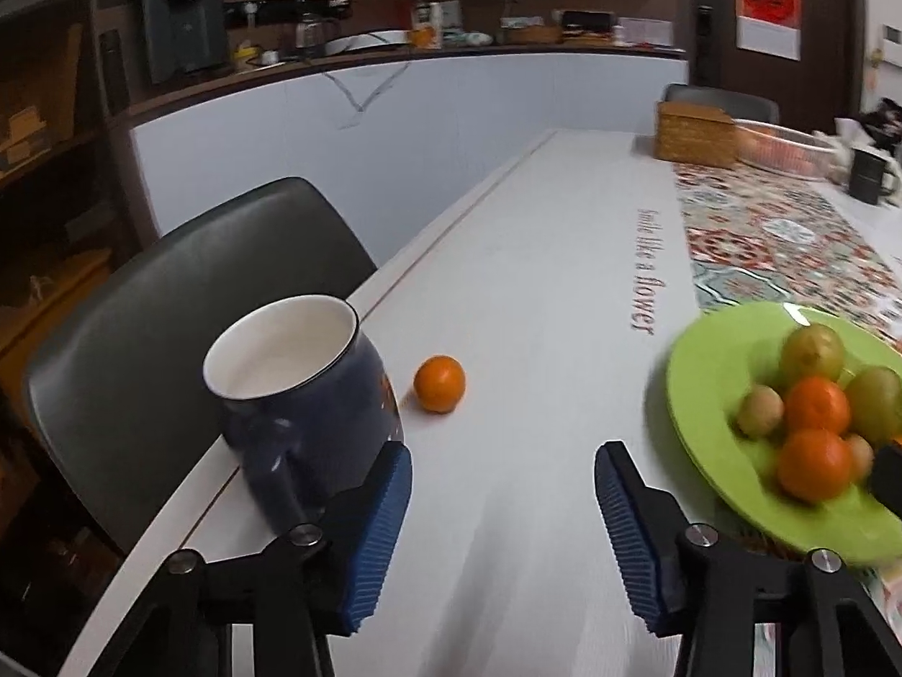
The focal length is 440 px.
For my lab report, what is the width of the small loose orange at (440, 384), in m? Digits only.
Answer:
0.031
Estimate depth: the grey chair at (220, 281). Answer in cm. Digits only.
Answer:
31.8
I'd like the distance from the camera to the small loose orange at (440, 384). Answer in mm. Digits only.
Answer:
249
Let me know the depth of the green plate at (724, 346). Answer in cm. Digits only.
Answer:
27.1
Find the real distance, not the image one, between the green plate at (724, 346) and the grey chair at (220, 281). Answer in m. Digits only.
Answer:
0.394
